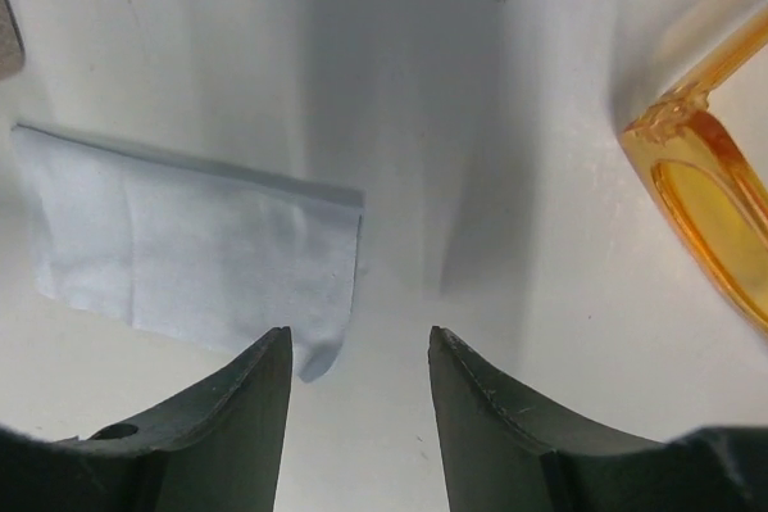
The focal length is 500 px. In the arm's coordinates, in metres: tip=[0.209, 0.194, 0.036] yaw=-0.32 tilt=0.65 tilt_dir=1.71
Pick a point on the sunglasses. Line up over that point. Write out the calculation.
Sunglasses: pixel (704, 208)
Going straight down, the gripper lands at: (379, 316)
Offset right in the picture ≈ 0.086 m
Offset up in the picture ≈ 0.042 m
Picture right, in the arm's axes = (cos(yaw), sin(yaw)) = (cos(-0.32), sin(-0.32)) = (0.949, -0.315)
Picture up, in the arm's axes = (-sin(yaw), cos(yaw)) = (0.315, 0.949)
Move = offset right × picture right + offset up × picture up = 0.086 × (0.949, -0.315) + 0.042 × (0.315, 0.949) = (0.095, 0.013) m
New position = tip + move = (0.209, 0.194) + (0.095, 0.013) = (0.304, 0.207) m
Distance to move = √(0.095² + 0.013²) = 0.096 m
Lined up before the move (within 0.02 m)? 0.096 ≥ 0.02, so no
